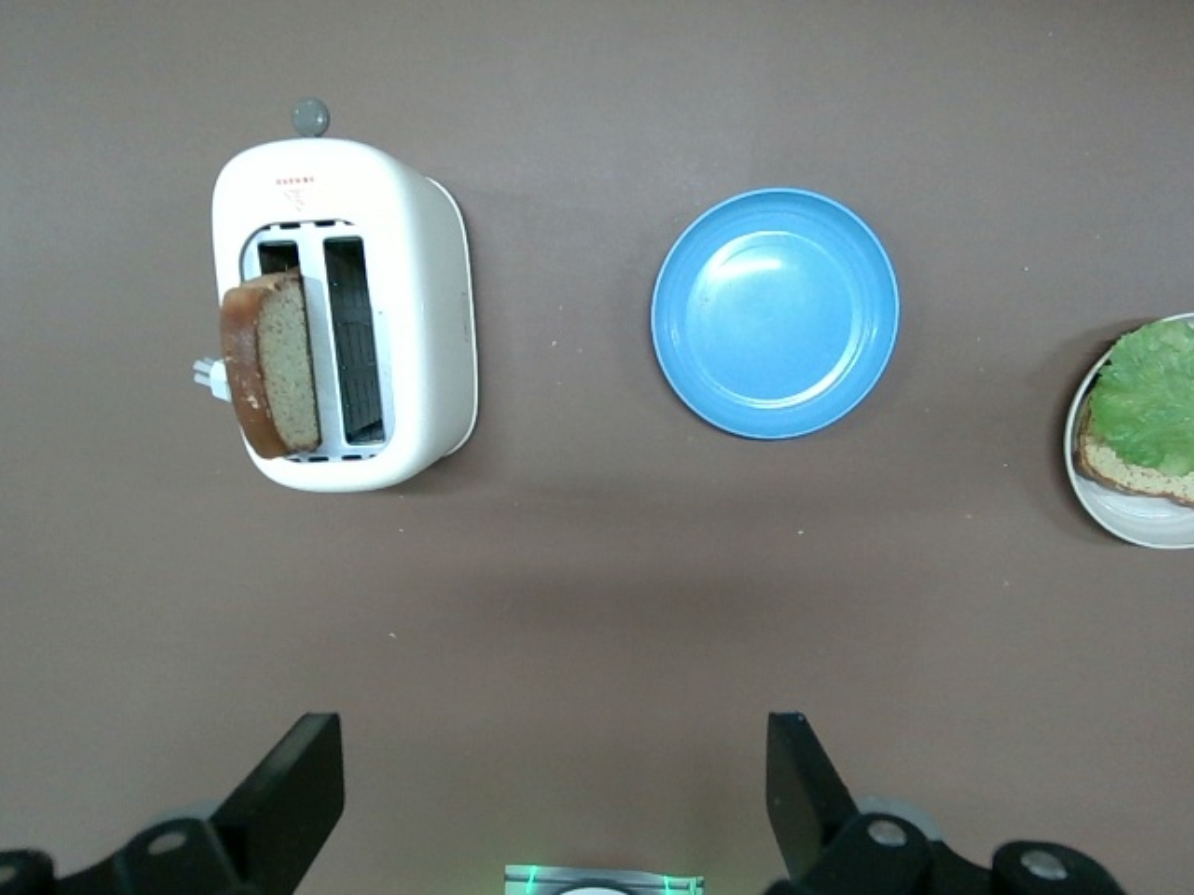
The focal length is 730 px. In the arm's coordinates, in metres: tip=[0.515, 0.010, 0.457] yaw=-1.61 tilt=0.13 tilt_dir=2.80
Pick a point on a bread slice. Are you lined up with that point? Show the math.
Bread slice: pixel (263, 312)
Where the gripper would land: (611, 413)
Gap right in the picture ~ -0.183 m
Gap up in the picture ~ 0.094 m
Picture right, in the arm's axes = (cos(yaw), sin(yaw)) = (cos(-1.61), sin(-1.61)) = (-0.039, -0.999)
Picture up, in the arm's axes = (-sin(yaw), cos(yaw)) = (0.999, -0.039)
Move = gap right * picture right + gap up * picture up = -0.183 * (-0.039, -0.999) + 0.094 * (0.999, -0.039) = (0.101, 0.179) m
Goal = tip + move = (0.515, 0.010) + (0.101, 0.179) = (0.616, 0.189) m
Distance to move = sqrt(0.101**2 + 0.179**2) = 0.206 m
Lined up (within 0.02 m)? 0.206 >= 0.02, so no
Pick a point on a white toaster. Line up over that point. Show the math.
White toaster: pixel (333, 209)
Where the gripper would land: (611, 413)
Gap right in the picture ~ -0.161 m
Gap up in the picture ~ 0.154 m
Picture right, in the arm's axes = (cos(yaw), sin(yaw)) = (cos(-1.61), sin(-1.61)) = (-0.039, -0.999)
Picture up, in the arm's axes = (-sin(yaw), cos(yaw)) = (0.999, -0.039)
Move = gap right * picture right + gap up * picture up = -0.161 * (-0.039, -0.999) + 0.154 * (0.999, -0.039) = (0.160, 0.155) m
Goal = tip + move = (0.515, 0.010) + (0.160, 0.155) = (0.675, 0.165) m
Distance to move = sqrt(0.160**2 + 0.155**2) = 0.223 m
Lined up before the move (within 0.02 m)? 0.223 >= 0.02, so no
